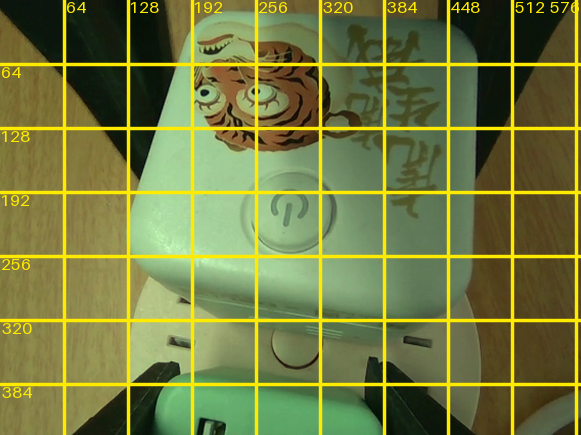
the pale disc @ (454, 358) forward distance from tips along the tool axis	3.2 centimetres
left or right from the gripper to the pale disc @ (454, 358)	right
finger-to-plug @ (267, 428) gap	2.9 centimetres
